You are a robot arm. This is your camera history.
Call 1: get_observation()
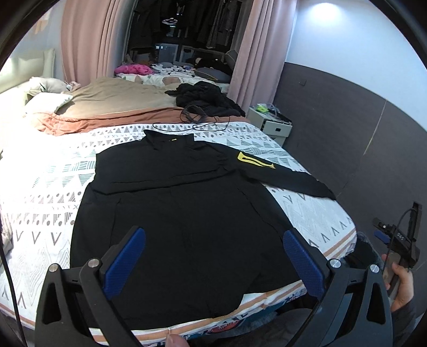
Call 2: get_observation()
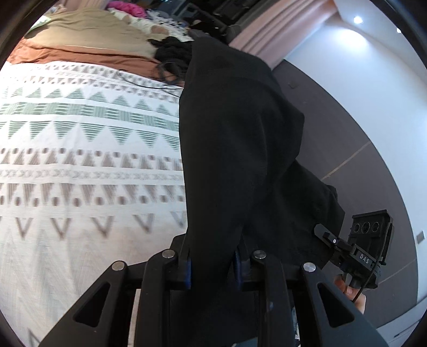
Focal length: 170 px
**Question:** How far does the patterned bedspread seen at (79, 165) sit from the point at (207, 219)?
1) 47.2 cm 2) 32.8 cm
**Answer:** 2

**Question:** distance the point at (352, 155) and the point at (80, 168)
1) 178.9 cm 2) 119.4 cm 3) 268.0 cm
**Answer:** 1

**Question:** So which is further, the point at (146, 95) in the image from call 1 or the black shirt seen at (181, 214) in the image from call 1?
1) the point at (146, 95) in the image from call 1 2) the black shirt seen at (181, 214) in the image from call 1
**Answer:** 1

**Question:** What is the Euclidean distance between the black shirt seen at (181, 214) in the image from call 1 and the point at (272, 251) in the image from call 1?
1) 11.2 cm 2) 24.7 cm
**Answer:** 2

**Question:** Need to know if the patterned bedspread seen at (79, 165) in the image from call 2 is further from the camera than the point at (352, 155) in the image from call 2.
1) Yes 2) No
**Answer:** 2

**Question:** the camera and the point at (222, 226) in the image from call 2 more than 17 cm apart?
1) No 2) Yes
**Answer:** 1

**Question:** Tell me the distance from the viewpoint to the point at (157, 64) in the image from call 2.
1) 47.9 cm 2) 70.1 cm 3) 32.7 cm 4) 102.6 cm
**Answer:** 2

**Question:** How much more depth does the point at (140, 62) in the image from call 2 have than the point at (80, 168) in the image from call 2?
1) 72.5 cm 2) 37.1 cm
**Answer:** 2

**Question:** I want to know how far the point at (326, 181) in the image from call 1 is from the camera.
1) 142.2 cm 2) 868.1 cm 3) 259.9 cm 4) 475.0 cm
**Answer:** 1

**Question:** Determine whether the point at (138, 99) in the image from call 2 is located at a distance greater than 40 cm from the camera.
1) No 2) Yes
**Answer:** 2

